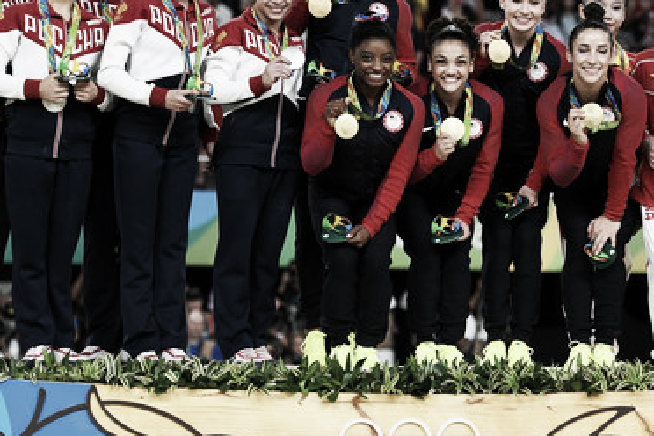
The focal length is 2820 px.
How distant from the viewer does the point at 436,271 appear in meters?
13.3

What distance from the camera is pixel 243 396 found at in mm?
11846

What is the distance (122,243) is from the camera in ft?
42.9

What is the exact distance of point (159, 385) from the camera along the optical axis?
464 inches

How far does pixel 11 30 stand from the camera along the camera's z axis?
42.3ft

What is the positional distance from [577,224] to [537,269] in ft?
0.97

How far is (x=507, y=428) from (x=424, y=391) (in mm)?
392

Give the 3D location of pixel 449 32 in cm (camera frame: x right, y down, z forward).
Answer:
(57, -86, 1306)

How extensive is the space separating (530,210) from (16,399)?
3.04 m

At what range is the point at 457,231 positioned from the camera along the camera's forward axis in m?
13.0

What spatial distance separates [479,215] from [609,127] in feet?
3.78

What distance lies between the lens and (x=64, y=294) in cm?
1308

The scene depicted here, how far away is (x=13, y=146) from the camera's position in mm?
12778

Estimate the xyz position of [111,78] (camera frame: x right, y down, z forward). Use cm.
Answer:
(-97, -63, 1268)

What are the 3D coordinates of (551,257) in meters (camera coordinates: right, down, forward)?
(1.68, 0.30, 21.16)

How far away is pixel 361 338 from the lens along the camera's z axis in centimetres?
1314

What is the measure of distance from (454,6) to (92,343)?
11.8 metres

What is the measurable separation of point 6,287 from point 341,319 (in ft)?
34.8
